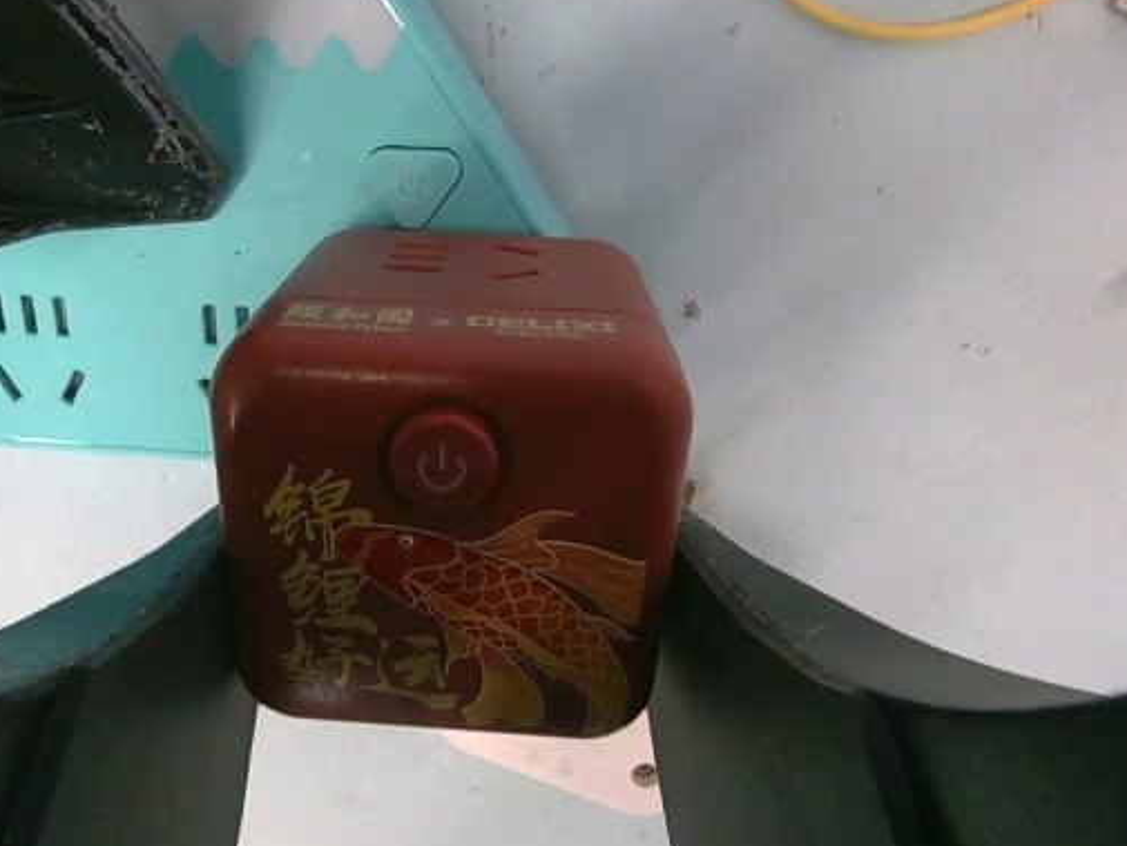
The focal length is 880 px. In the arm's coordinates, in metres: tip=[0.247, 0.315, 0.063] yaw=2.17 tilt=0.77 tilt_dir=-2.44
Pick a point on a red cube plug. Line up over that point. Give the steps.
Red cube plug: at (449, 420)
Spot straight below the gripper: (451, 502)
Offset right in the picture ~ 0.005 m
Offset up in the picture ~ 0.021 m
Picture right, in the arm's axes = (cos(yaw), sin(yaw)) = (cos(2.17), sin(2.17)) = (-0.564, 0.826)
Picture up, in the arm's axes = (-sin(yaw), cos(yaw)) = (-0.826, -0.564)
Move = offset right * picture right + offset up * picture up = 0.005 * (-0.564, 0.826) + 0.021 * (-0.826, -0.564) = (-0.020, -0.008) m
Goal = tip + move = (0.247, 0.315) + (-0.020, -0.008) = (0.227, 0.307) m
Length of the move = sqrt((-0.020)**2 + (-0.008)**2) = 0.022 m
Lined up before moving (within 0.02 m)? 0.022 >= 0.02, so no
